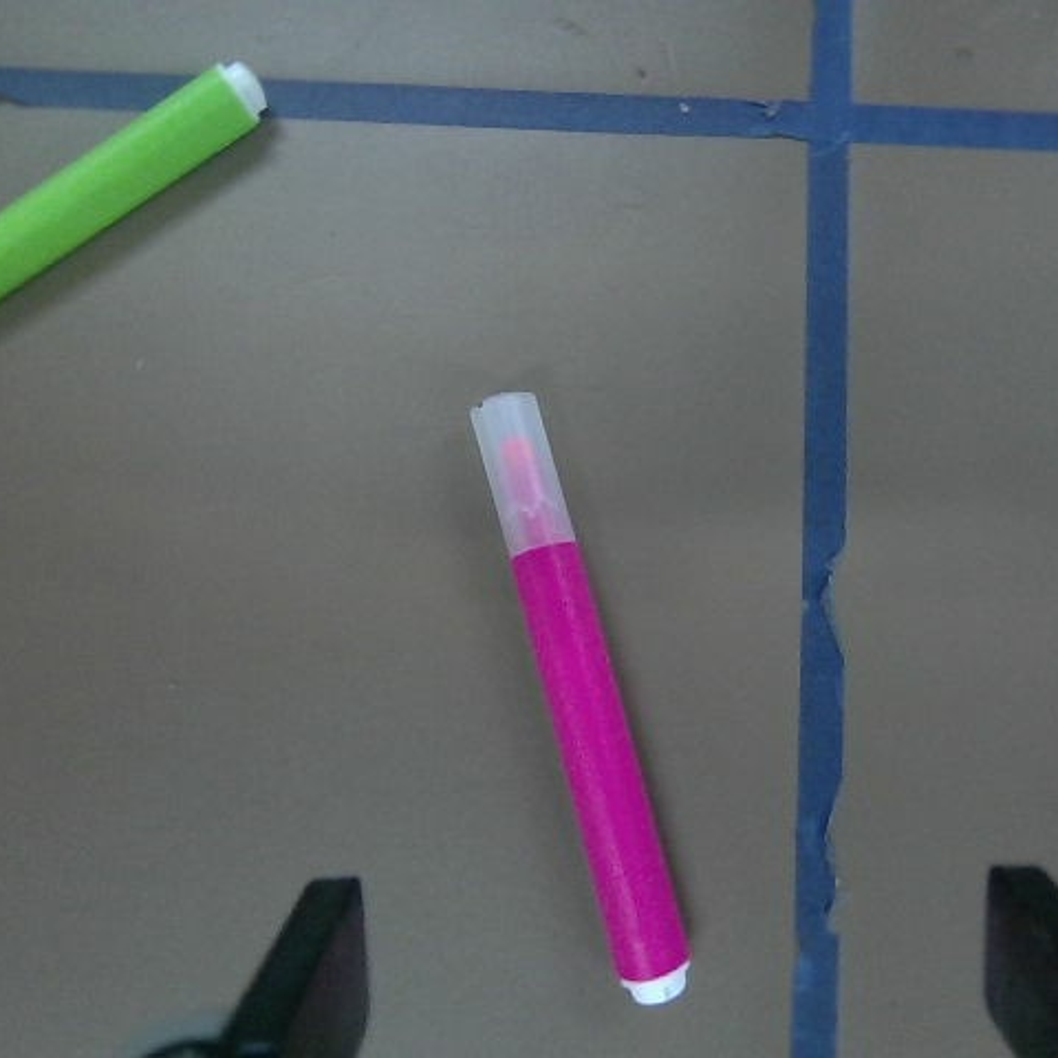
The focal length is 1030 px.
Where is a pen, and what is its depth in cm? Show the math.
Pixel: (596, 750)
Edges: (505, 395), (663, 1001)
Span in the image = sqrt((663 - 505)**2 + (1001 - 395)**2) = 626 px
Real span ~ 13.5 cm
Depth = focal length * real span / span in the image = 1030 * 13.5 / 626 = 22.2 cm
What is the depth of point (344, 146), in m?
0.249
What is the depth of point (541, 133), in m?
0.249
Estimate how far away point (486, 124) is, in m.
0.250
